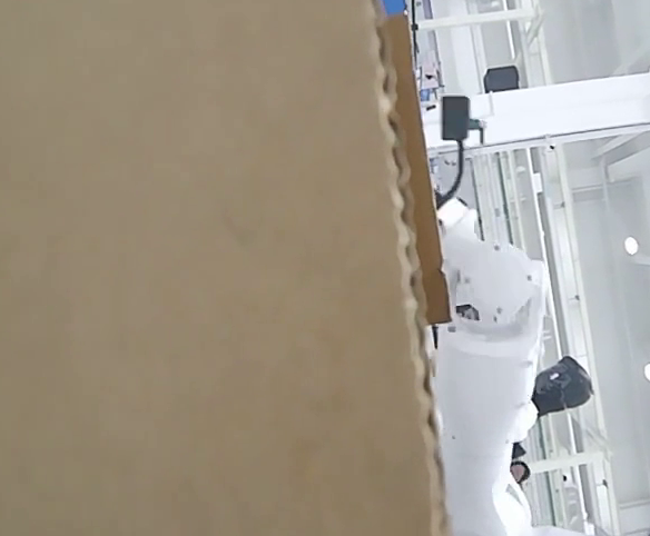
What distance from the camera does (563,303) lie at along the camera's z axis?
21.795 feet

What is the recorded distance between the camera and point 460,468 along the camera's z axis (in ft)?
1.710

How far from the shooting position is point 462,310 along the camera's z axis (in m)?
0.531

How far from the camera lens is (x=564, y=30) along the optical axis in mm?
5993
